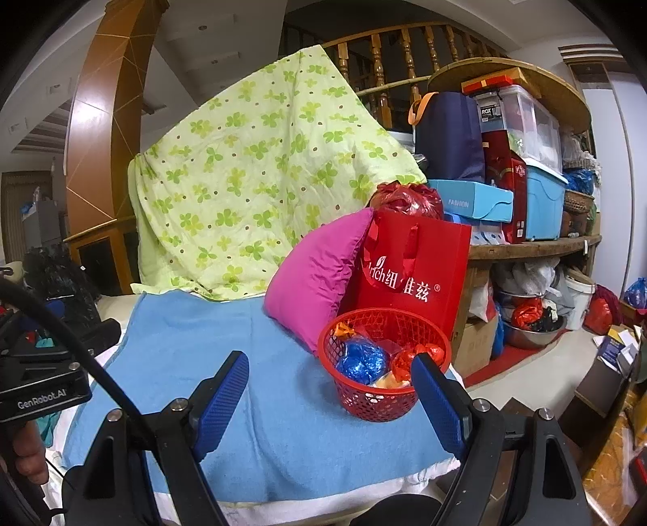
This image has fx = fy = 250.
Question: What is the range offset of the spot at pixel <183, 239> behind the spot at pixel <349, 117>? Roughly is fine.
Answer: 15 cm

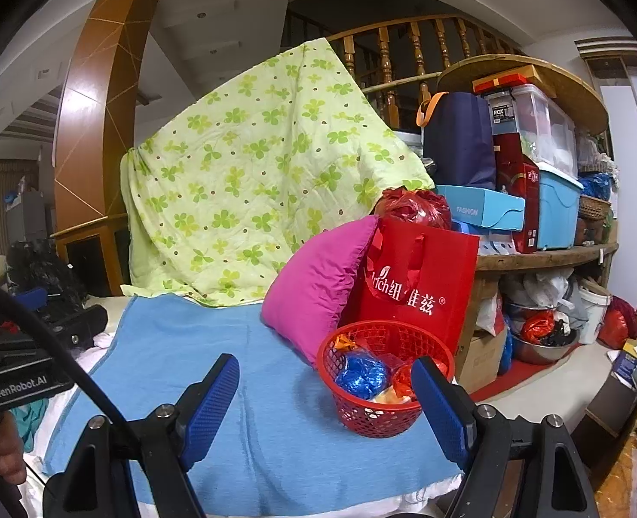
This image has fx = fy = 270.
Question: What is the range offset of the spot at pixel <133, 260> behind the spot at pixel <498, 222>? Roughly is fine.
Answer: 51 cm

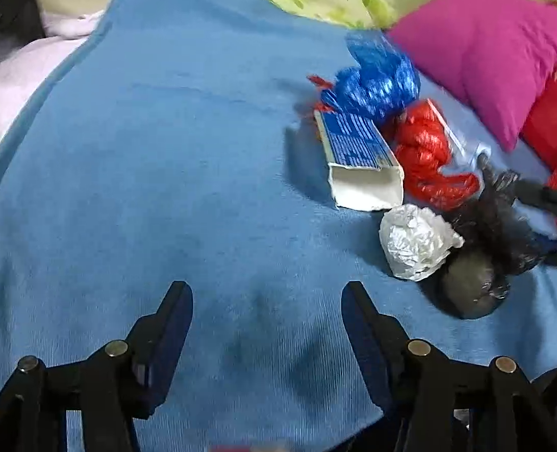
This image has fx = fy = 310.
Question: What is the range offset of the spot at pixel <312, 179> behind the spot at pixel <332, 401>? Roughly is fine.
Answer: 10 cm

